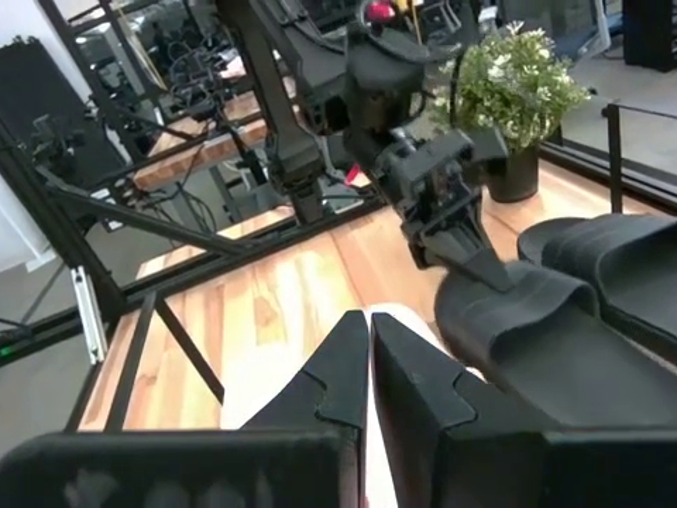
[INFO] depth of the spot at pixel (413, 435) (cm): 7.1
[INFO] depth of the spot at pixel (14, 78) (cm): 340.6
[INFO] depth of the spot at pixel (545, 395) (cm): 32.2
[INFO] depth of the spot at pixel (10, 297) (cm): 342.3
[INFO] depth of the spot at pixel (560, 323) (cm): 35.6
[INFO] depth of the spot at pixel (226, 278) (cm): 75.4
